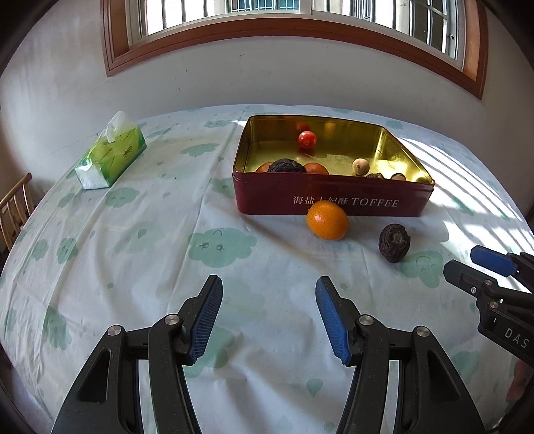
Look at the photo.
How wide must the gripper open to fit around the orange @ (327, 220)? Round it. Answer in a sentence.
Width-wise, the orange @ (327, 220) comes in at 0.04m.
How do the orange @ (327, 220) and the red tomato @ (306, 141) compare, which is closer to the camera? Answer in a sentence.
Comparing how far the orange @ (327, 220) and the red tomato @ (306, 141) are from the camera, the nearer is the orange.
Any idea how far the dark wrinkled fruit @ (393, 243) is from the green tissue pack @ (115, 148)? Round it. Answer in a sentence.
A string stretched from the dark wrinkled fruit @ (393, 243) to the green tissue pack @ (115, 148) would measure 0.43m.
